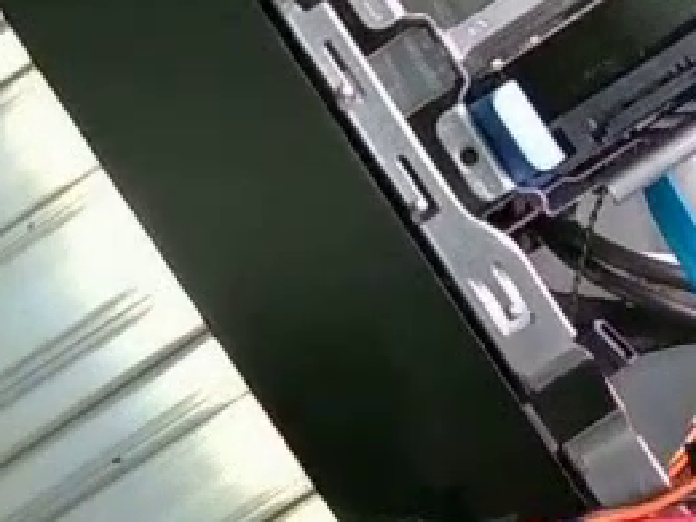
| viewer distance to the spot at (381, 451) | 176 mm. |
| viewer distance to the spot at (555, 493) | 175 mm. |
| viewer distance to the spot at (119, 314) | 360 mm. |
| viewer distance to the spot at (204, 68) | 170 mm. |
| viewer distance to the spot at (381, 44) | 187 mm. |
